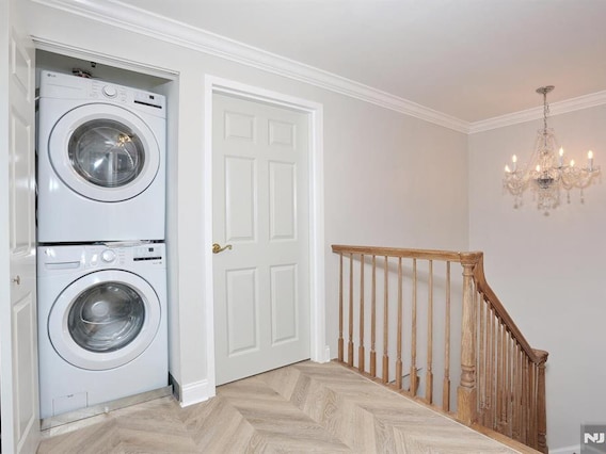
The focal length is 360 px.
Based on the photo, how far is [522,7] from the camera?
74.9 inches

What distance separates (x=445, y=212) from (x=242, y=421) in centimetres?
299

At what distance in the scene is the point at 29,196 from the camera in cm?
157

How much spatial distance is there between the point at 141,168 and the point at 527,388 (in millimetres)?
3143

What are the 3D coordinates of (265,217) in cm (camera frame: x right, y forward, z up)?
(-27, 261, 7)

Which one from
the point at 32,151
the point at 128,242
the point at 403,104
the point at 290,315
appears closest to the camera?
the point at 32,151

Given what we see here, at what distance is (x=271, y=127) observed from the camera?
2.63 meters

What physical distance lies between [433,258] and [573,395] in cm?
270

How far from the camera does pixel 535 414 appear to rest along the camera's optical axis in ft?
9.06

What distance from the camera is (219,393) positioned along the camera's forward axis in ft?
7.42

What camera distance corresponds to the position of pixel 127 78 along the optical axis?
2388 millimetres

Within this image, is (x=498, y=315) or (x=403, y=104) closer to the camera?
(x=498, y=315)

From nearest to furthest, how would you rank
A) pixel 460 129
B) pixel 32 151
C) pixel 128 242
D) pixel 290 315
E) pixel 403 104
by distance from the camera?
pixel 32 151, pixel 128 242, pixel 290 315, pixel 403 104, pixel 460 129

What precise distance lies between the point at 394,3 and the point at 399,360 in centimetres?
213

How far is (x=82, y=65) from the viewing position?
2.22 m

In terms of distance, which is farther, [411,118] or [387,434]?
[411,118]

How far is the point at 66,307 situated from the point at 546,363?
13.6ft

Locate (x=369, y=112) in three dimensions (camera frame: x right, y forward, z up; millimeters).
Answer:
(583, 3112, 999)

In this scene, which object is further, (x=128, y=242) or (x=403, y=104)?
(x=403, y=104)

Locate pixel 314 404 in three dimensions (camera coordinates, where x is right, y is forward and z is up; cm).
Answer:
(7, 211, -105)

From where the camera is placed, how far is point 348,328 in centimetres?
288

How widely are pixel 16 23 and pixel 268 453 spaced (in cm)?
211

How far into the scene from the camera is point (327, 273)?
278cm
